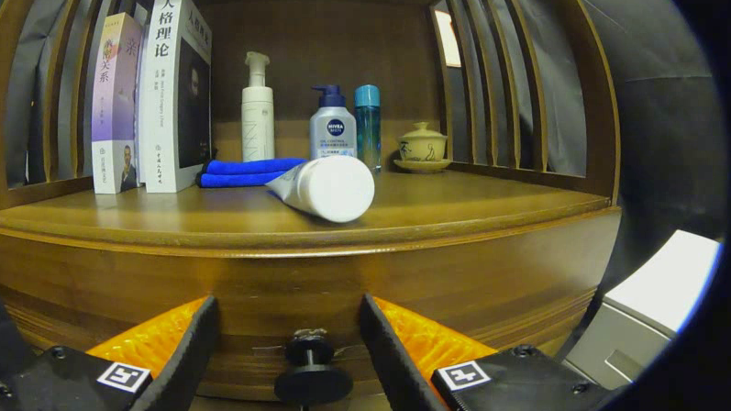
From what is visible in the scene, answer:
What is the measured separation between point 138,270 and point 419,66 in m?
0.560

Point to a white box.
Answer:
(653, 296)

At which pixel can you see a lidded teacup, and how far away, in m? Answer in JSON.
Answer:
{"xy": [424, 145], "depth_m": 0.431}

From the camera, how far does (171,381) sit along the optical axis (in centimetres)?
6.5

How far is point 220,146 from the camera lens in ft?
1.438

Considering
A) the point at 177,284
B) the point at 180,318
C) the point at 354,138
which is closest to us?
the point at 180,318

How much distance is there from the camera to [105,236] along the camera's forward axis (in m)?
0.125

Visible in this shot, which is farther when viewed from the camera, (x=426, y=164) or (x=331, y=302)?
(x=426, y=164)

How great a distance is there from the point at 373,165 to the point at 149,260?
33.5 cm

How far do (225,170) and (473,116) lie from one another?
374 mm

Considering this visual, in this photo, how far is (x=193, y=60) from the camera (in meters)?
0.288

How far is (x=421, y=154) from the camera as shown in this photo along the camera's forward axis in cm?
43.5

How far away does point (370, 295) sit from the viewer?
154mm

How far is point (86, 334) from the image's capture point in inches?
4.71

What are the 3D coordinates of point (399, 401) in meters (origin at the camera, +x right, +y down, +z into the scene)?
(0.018, 0.080, 0.086)

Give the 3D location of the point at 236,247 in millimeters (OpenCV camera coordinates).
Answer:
(-65, 26, 143)

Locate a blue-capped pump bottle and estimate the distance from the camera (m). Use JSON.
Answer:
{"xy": [333, 125], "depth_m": 0.377}

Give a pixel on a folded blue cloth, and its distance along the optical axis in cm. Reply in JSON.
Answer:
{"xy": [249, 169], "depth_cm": 31.2}

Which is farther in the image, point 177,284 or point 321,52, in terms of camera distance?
point 321,52

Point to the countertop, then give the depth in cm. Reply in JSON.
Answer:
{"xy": [214, 214], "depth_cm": 18.2}

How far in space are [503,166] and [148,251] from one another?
1.356ft

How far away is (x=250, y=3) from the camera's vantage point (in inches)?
15.81

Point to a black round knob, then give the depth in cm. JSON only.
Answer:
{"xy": [313, 371], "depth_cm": 11.2}
